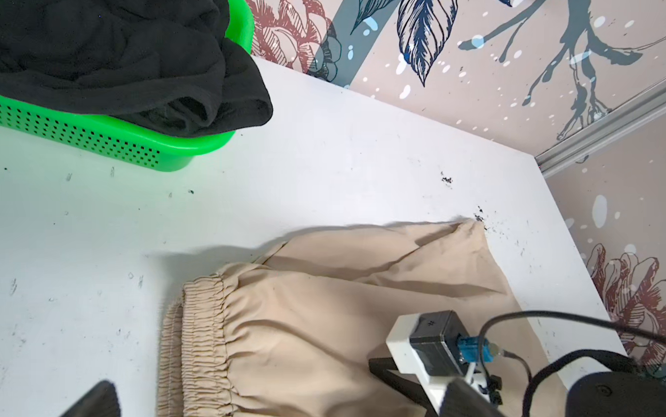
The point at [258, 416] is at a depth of 10.4 inches.
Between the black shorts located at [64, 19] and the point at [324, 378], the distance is 16.7 inches.
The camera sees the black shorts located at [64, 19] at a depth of 11.9 inches.
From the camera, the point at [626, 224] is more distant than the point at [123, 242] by 18.7 inches.
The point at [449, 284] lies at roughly 20.2 inches from the camera.
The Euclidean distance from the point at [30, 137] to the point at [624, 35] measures 34.9 inches.
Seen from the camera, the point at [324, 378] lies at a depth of 12.2 inches.
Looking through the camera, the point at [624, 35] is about 25.5 inches away.
